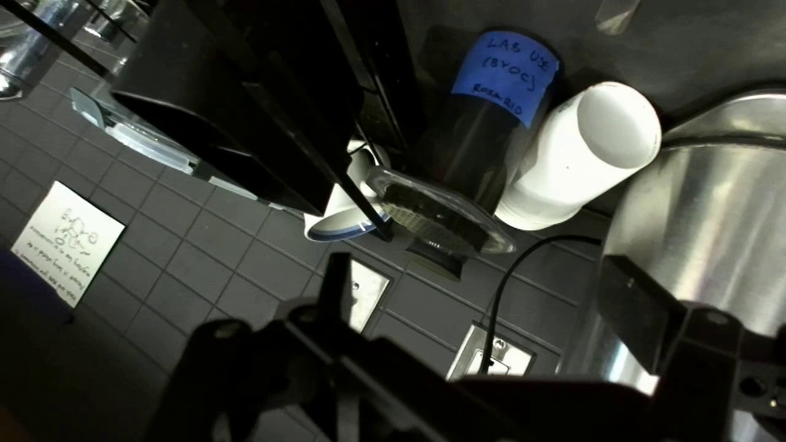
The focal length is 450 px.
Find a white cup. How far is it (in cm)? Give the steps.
Pixel: (599, 137)
Endpoints: (546, 120), (598, 195)
Apparent size = √((598 − 546)² + (195 − 120)²) = 91 px
Real size ≈ 5.7 cm
Distance = focal length × real size / apparent size = 450 × 5.7 / 91 = 28.2 cm
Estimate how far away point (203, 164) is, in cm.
38.7
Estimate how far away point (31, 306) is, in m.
0.625
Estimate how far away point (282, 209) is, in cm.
54.4
